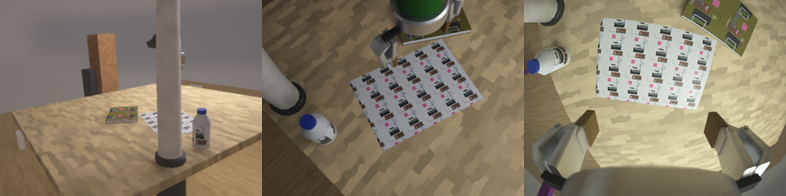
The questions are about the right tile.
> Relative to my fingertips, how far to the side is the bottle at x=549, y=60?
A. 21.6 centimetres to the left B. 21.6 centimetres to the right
A
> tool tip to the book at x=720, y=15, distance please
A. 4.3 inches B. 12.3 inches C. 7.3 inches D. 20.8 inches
B
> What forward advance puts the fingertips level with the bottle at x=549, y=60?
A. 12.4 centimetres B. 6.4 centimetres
A
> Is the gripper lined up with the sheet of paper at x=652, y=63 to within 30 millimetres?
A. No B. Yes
B
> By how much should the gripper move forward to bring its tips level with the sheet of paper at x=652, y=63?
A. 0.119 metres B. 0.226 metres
B
